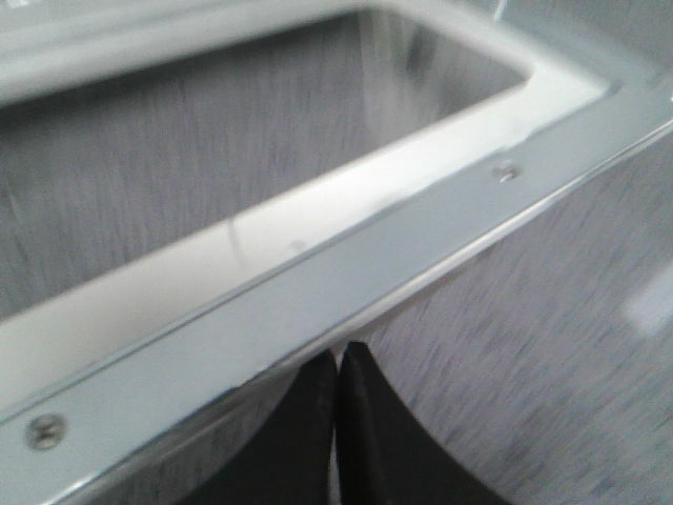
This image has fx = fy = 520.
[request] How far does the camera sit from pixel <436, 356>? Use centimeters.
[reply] 19.7 centimeters.
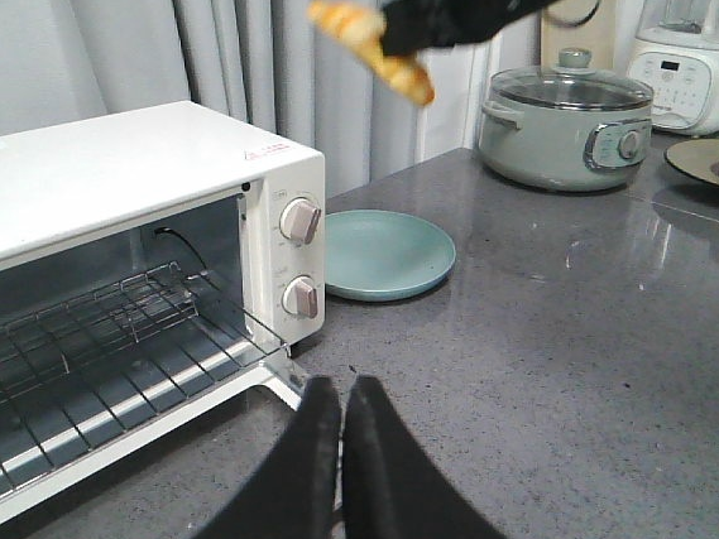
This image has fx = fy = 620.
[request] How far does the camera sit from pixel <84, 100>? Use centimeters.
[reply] 60.1 centimeters.
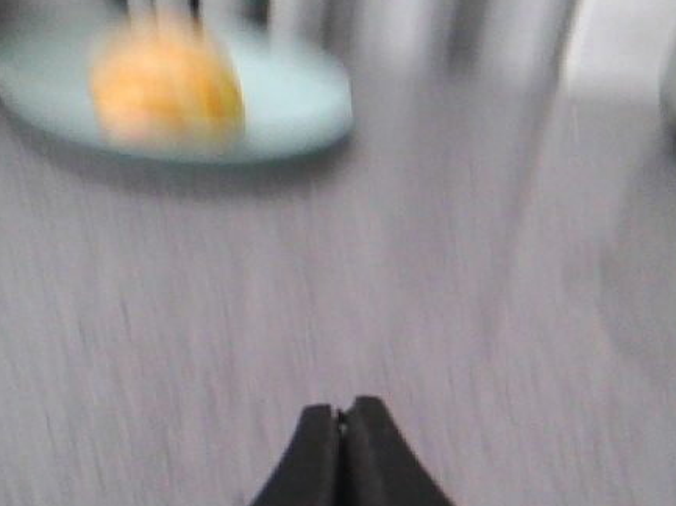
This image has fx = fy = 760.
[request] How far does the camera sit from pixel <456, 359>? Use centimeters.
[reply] 28.7 centimeters.
